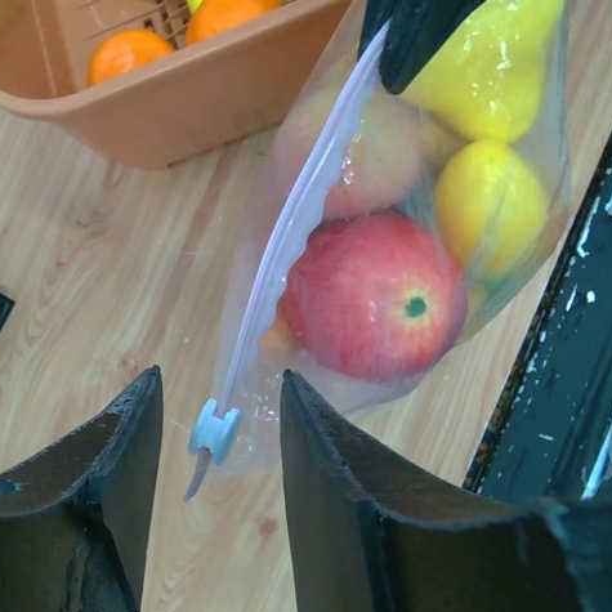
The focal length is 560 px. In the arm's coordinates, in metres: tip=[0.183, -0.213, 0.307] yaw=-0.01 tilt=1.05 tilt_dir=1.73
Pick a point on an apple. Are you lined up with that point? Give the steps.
Apple: pixel (374, 306)
Spot straight below the gripper: (222, 379)
Error right in the image ≈ 0.039 m
Error up in the image ≈ 0.031 m
Image right, in the arm's axes = (cos(yaw), sin(yaw)) = (cos(-0.01), sin(-0.01)) = (1.000, -0.010)
Image up, in the arm's axes = (-sin(yaw), cos(yaw)) = (0.010, 1.000)
Move = error right · image right + error up · image up = 0.039 · (1.000, -0.010) + 0.031 · (0.010, 1.000) = (0.039, 0.031) m
Goal = tip + move = (0.183, -0.213) + (0.039, 0.031) = (0.222, -0.182) m
Length of the move = √(0.039² + 0.031²) = 0.050 m
Lined up (within 0.02 m)? 0.050 ≥ 0.02, so no
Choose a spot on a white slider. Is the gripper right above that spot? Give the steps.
White slider: pixel (214, 432)
Spot straight below the gripper: (222, 379)
Error right in the image ≈ -0.001 m
Error up in the image ≈ -0.014 m
Image right, in the arm's axes = (cos(yaw), sin(yaw)) = (cos(-0.01), sin(-0.01)) = (1.000, -0.010)
Image up, in the arm's axes = (-sin(yaw), cos(yaw)) = (0.010, 1.000)
Move = error right · image right + error up · image up = -0.001 · (1.000, -0.010) + (-0.014) · (0.010, 1.000) = (-0.001, -0.014) m
Goal = tip + move = (0.183, -0.213) + (-0.001, -0.014) = (0.182, -0.227) m
Length of the move = √((-0.001)² + (-0.014)²) = 0.014 m
Lined up (within 0.02 m)? 0.014 < 0.02, so yes
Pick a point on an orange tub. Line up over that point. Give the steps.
Orange tub: pixel (214, 93)
Spot straight below the gripper: (222, 379)
Error right in the image ≈ -0.057 m
Error up in the image ≈ 0.185 m
Image right, in the arm's axes = (cos(yaw), sin(yaw)) = (cos(-0.01), sin(-0.01)) = (1.000, -0.010)
Image up, in the arm's axes = (-sin(yaw), cos(yaw)) = (0.010, 1.000)
Move = error right · image right + error up · image up = -0.057 · (1.000, -0.010) + 0.185 · (0.010, 1.000) = (-0.055, 0.186) m
Goal = tip + move = (0.183, -0.213) + (-0.055, 0.186) = (0.128, -0.027) m
Length of the move = √((-0.055)² + 0.186²) = 0.194 m
Lined up to begin with (within 0.02 m)? 0.194 ≥ 0.02, so no
